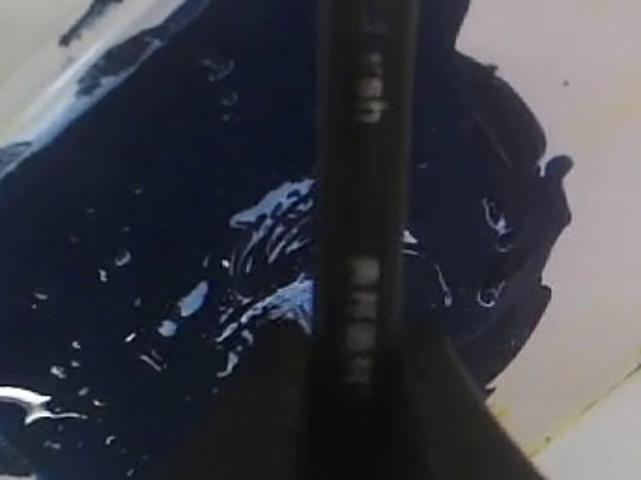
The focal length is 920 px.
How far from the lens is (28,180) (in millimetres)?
177

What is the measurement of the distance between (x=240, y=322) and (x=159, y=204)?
0.040m

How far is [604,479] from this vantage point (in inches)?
12.34

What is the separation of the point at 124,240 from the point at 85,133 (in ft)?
0.087

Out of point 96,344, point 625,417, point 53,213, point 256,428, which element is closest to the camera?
point 256,428

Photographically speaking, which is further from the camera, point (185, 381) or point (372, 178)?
point (185, 381)

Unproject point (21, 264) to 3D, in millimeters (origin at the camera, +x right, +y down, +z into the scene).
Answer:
(-59, 5, 187)

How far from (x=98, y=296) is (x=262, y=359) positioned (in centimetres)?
9.7

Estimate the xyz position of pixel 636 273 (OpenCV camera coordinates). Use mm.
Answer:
(88, 9, 254)

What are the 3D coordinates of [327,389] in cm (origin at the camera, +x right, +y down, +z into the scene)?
(0.1, 1.7, 10.5)

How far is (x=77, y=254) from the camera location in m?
0.190

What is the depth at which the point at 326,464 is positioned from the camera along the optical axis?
0.108 metres

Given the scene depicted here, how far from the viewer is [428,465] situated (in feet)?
0.289

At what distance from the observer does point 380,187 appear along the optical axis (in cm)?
9.7

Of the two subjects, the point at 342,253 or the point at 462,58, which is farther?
the point at 462,58

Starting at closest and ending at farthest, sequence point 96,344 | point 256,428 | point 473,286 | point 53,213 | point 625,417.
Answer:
point 256,428, point 53,213, point 96,344, point 473,286, point 625,417

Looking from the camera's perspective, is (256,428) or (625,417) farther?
(625,417)

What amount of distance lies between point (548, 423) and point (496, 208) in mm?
92

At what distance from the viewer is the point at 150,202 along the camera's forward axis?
7.40 inches

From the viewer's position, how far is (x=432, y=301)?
9.14 inches

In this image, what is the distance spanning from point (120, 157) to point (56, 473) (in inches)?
3.45

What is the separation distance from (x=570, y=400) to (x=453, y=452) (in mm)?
203

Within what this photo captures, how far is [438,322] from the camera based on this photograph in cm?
23.8
